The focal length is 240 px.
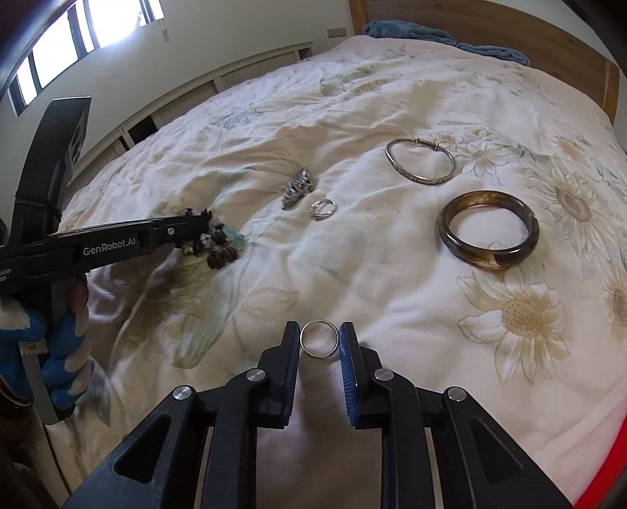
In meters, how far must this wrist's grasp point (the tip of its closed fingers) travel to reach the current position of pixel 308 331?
0.007

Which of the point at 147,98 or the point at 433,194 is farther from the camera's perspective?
the point at 147,98

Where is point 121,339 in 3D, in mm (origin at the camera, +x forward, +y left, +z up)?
(147, 168, -62)

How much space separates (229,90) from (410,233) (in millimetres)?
922

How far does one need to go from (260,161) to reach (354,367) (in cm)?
20.5

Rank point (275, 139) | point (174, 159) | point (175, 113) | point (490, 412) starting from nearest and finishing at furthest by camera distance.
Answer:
point (490, 412) < point (275, 139) < point (174, 159) < point (175, 113)

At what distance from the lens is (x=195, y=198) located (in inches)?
7.74

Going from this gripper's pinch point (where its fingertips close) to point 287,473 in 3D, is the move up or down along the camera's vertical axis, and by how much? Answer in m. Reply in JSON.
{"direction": "down", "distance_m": 0.057}

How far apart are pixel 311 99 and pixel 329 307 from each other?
1.199ft

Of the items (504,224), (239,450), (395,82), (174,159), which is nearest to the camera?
(239,450)

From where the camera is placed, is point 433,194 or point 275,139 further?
point 275,139

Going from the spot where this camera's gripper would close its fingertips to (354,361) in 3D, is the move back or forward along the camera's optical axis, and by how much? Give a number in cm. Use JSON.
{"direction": "back", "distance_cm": 4.1}

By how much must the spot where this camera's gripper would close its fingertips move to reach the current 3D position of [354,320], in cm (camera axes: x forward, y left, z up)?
(0.0, -1.8, 0.7)

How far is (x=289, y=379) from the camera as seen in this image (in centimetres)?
7.9

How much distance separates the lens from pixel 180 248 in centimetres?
17.9

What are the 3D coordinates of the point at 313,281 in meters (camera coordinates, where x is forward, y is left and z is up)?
(0.144, 0.003, -0.008)

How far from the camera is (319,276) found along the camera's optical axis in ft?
0.48

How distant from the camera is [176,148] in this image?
0.34 m

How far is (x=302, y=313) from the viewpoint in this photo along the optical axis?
0.14m

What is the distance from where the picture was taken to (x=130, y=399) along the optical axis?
11.6cm

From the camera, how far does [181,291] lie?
0.538 feet

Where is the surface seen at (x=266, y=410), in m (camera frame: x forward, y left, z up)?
(0.067, 0.017, -0.046)

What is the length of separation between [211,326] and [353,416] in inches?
4.19

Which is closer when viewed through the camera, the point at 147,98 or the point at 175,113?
the point at 147,98

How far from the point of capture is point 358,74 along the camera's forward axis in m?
0.43

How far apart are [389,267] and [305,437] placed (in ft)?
0.35

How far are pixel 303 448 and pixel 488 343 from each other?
0.10m
